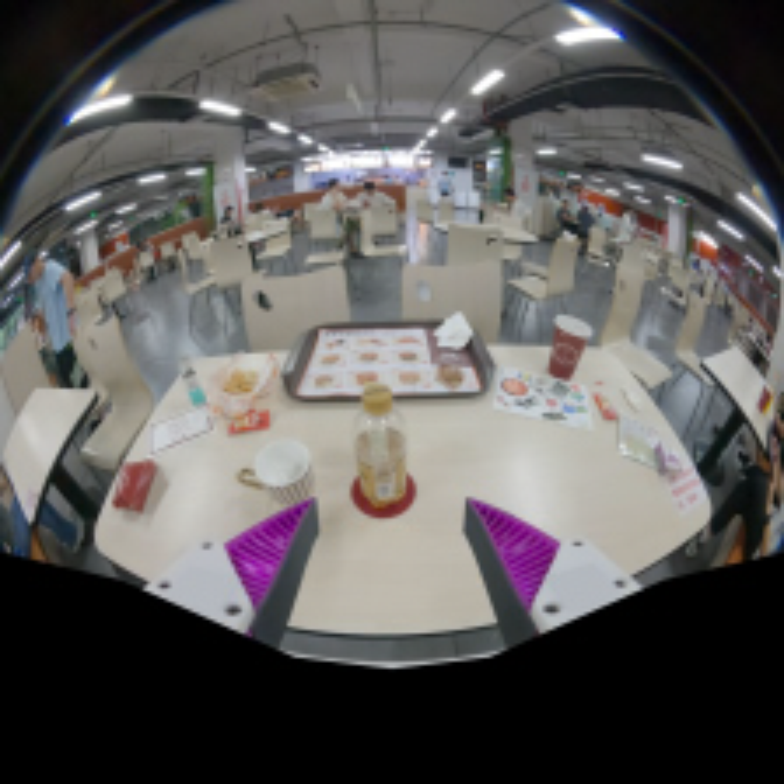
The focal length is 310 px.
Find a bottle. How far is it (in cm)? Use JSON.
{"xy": [379, 432], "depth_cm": 30.0}
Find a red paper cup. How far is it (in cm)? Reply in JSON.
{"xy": [568, 337], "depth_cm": 53.5}
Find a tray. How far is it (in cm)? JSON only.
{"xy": [474, 355], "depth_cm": 64.6}
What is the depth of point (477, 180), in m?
6.053
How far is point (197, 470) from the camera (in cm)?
42.4
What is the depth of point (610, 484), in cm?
38.5
